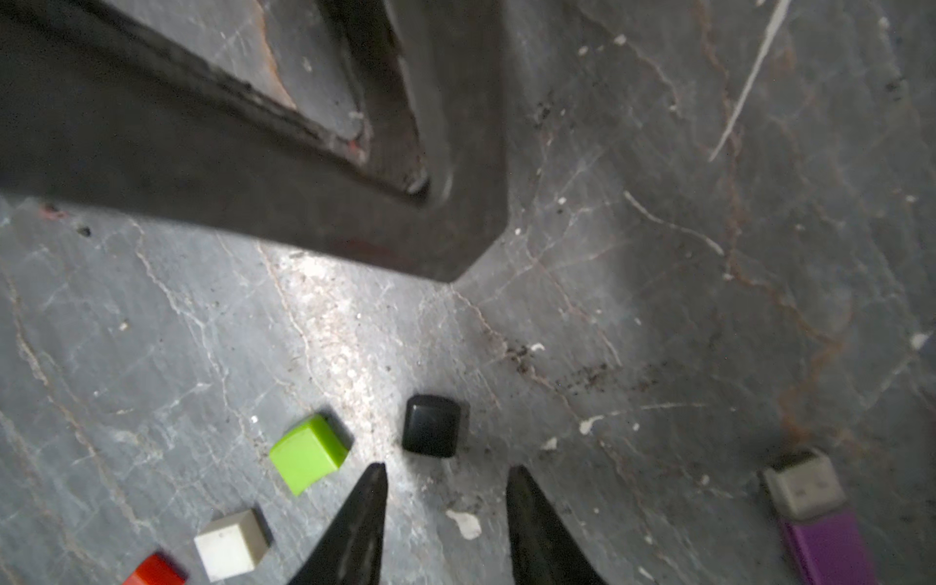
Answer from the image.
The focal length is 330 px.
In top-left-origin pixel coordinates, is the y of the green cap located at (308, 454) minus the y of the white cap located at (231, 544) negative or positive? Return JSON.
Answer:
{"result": "negative"}
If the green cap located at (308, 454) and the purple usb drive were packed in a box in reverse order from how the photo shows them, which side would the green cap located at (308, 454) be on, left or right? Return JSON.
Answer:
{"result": "right"}
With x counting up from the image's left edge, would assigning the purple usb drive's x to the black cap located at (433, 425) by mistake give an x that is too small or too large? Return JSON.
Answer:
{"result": "too large"}
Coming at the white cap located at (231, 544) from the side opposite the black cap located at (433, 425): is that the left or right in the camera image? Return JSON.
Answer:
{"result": "left"}
